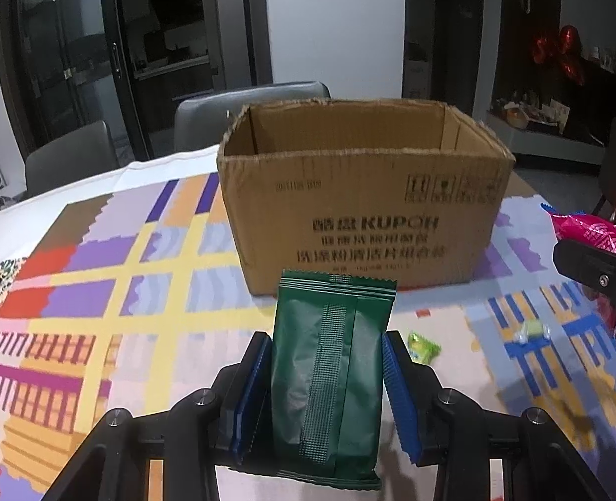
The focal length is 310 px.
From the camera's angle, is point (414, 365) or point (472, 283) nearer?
point (414, 365)

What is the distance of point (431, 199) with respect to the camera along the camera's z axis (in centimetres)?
22.2

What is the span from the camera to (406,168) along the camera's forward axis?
0.669ft

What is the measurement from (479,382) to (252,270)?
0.226 metres

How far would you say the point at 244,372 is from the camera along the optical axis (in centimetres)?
8.9

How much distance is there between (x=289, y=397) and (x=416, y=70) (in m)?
3.687

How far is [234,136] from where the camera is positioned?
25.0cm

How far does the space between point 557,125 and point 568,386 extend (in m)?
2.603

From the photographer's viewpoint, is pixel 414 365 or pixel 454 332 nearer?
pixel 414 365

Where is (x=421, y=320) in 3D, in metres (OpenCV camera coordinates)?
(0.106, 0.066, 0.270)

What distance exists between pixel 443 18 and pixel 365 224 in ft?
11.476

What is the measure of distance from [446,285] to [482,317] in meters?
0.053

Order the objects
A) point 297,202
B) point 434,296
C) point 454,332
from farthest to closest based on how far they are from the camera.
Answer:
point 434,296 > point 454,332 > point 297,202

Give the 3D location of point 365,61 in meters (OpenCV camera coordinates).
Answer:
(0.244, -0.849, 1.167)

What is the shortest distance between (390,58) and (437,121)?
113.3 cm

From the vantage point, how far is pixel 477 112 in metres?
2.228

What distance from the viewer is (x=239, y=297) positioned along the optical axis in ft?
1.009

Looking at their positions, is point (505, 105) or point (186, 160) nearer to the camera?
point (186, 160)

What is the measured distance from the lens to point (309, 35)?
107.5 centimetres

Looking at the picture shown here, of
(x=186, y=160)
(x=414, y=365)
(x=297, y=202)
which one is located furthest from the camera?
(x=186, y=160)

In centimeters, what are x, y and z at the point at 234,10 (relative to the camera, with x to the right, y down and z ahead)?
(-35.1, -110.0, 105.9)

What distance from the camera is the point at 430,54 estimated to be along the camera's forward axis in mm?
2754

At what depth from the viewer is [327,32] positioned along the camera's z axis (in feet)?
3.509
